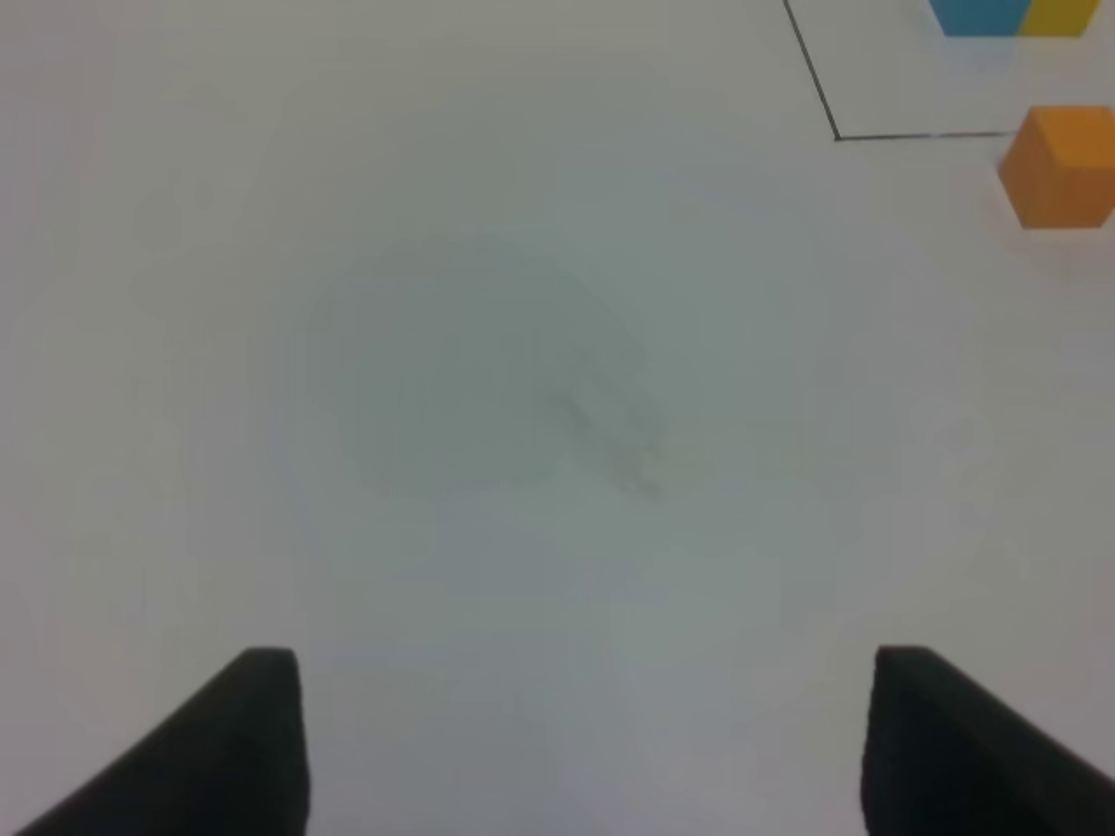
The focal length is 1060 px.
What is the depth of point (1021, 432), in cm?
43.1
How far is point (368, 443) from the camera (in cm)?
41.5
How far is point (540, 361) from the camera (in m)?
0.442
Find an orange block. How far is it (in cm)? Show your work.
Location: (1058, 164)
Endpoints: (1057, 107), (1057, 227)
Apparent size = 227 - 107 = 120 px
Real size ~ 5.5 cm
Depth = focal length * real size / apparent size = 1060 * 5.5 / 120 = 48.6 cm
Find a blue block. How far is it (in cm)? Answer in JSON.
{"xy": [997, 25], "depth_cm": 59.4}
